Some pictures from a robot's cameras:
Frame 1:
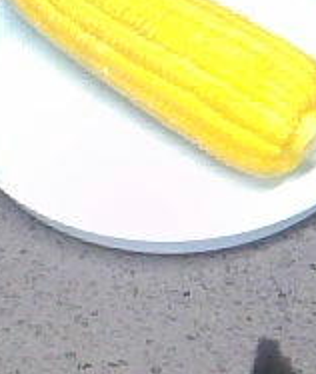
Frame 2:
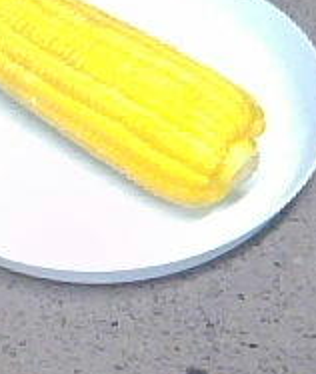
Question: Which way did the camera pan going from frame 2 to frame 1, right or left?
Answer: left

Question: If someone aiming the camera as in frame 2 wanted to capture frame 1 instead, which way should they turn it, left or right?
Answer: left

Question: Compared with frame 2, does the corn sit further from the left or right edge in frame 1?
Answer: left

